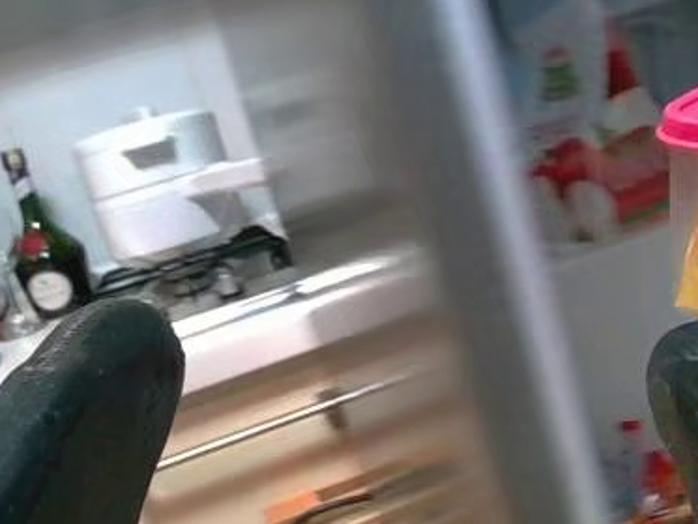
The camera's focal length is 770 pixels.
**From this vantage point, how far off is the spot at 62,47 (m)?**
That's 0.995 metres.

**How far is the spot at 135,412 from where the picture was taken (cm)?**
8.5 centimetres, roughly.

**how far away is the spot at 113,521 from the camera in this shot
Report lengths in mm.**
81 millimetres from the camera.

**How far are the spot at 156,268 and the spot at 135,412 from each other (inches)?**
Roughly 33.6 inches.

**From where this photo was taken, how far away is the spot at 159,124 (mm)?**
Looks like 885 millimetres.

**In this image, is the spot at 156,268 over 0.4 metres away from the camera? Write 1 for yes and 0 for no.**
1

